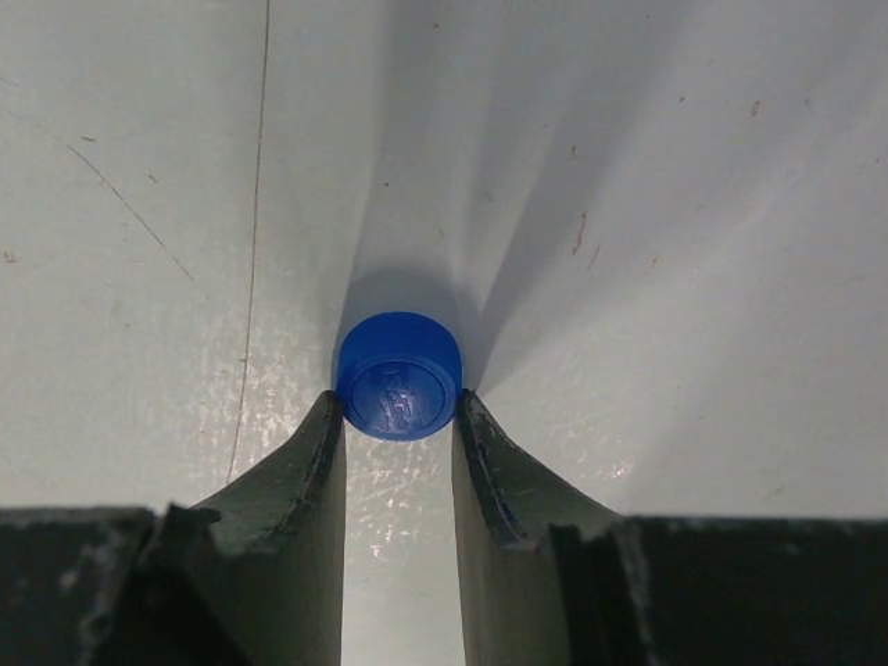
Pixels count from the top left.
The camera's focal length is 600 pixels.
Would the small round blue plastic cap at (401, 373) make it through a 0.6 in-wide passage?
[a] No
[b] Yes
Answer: [a]
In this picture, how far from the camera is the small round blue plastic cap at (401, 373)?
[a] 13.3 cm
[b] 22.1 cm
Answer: [a]
